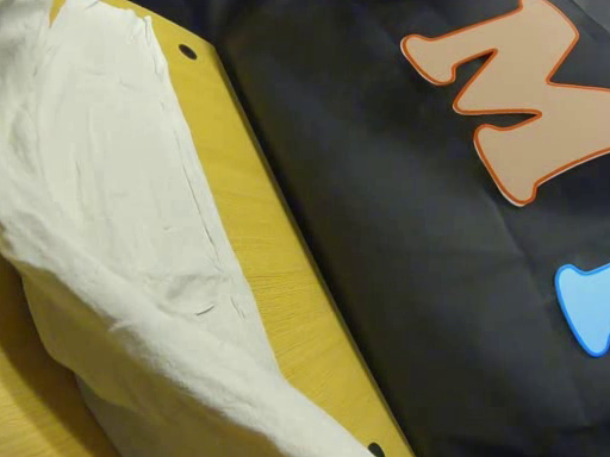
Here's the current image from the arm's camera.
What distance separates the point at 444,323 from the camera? approx. 52 centimetres
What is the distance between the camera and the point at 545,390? approx. 44 centimetres
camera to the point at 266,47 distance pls approx. 63 centimetres
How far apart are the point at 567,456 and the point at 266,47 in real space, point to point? approx. 98 centimetres
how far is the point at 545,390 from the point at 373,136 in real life approx. 52 centimetres
